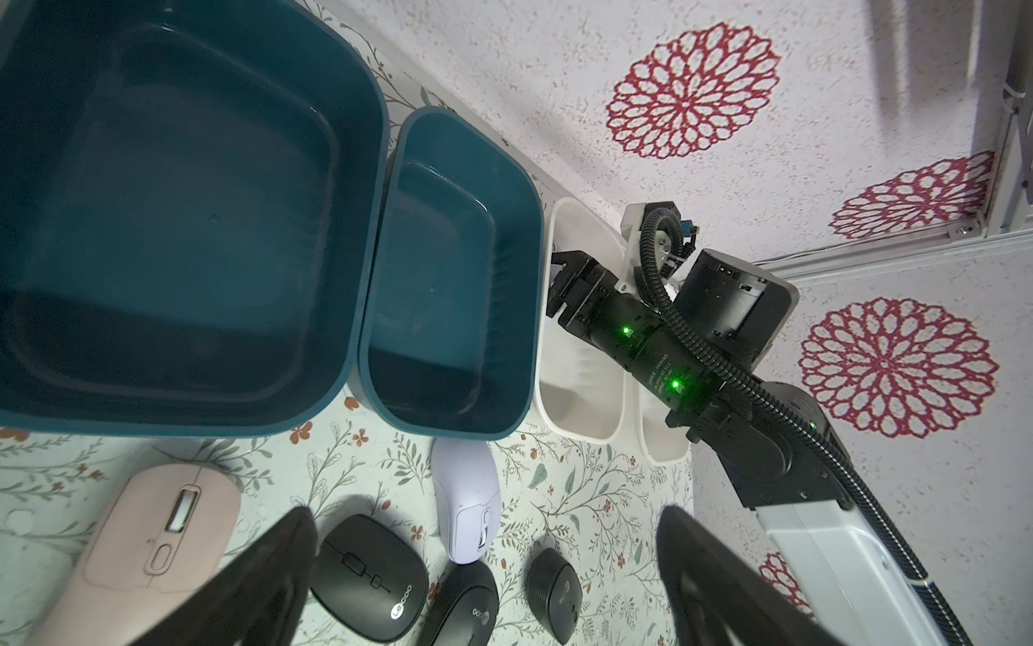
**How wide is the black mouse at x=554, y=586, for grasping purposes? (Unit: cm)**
7.5 centimetres.

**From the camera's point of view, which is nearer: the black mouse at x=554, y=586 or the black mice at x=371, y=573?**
The black mice.

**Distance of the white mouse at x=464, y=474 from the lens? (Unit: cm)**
30.8 centimetres.

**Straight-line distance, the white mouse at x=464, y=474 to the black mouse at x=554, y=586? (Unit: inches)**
6.5 inches.

